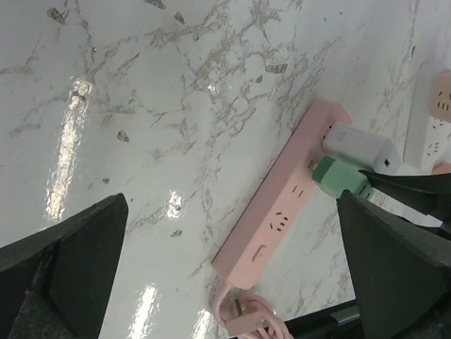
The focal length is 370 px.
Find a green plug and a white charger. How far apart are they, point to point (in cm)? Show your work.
Green plug: pixel (336, 177), depth: about 32.9 cm
White charger: pixel (369, 150), depth: about 32.8 cm
Difference across the image: about 3.8 cm
Depth difference = 32.9 - 32.8 = 0.1 cm
Straight-line distance = sqrt(difference across the image^2 + depth difference^2) = sqrt(3.8^2 + 0.1^2) = 3.8 cm
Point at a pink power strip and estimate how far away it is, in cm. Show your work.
Pixel: (258, 232)
Edge pixels: (227, 283), (339, 104)
Apparent span = sqrt((339 - 227)^2 + (283 - 104)^2) = 211 px
Actual span: about 20.0 cm
Depth = focal length * actual span / apparent span = 370 * 20.0 / 211 = 35.1 cm
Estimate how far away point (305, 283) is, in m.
0.490
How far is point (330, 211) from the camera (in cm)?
46.7
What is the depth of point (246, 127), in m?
0.327
